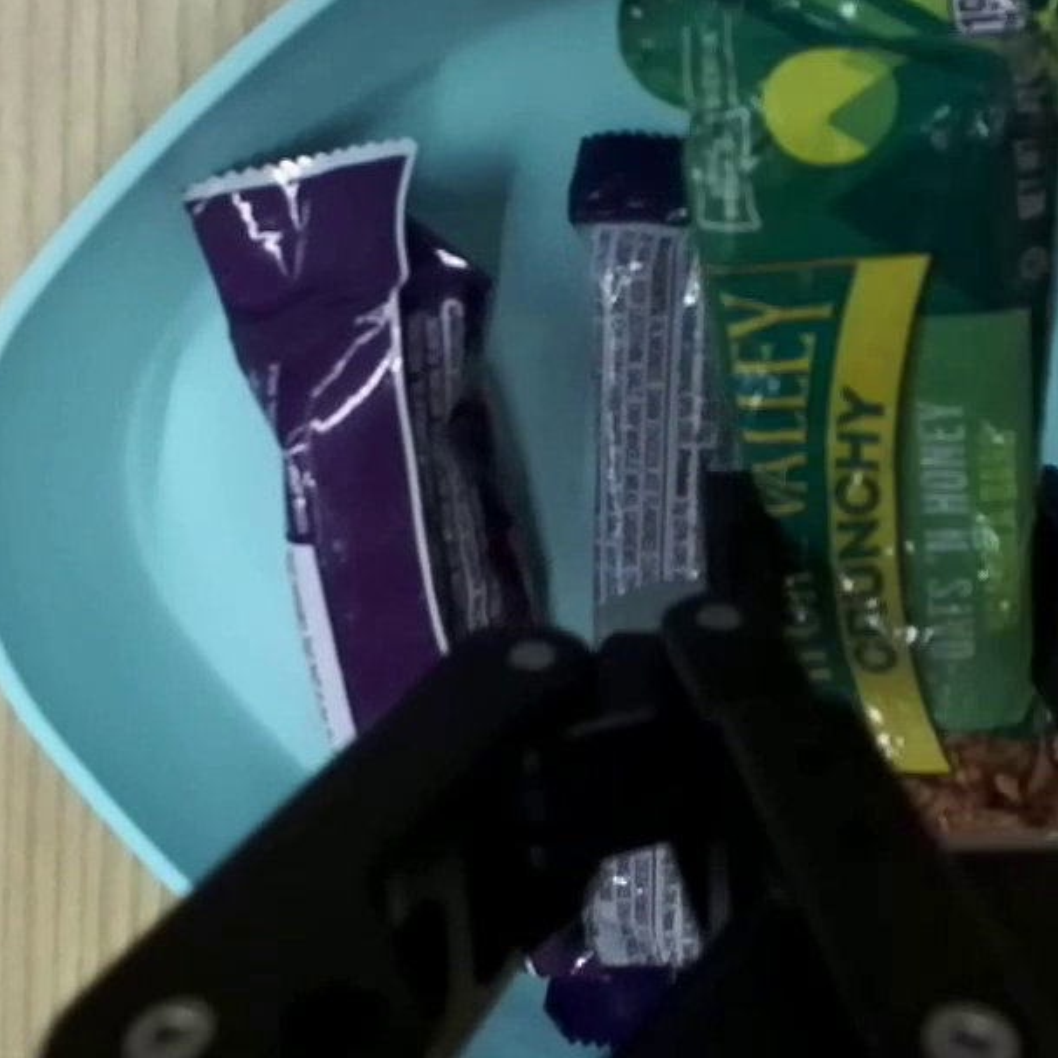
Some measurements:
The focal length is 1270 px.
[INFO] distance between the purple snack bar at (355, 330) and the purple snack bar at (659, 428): 1.9 inches.
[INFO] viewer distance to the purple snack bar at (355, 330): 7.3 inches.
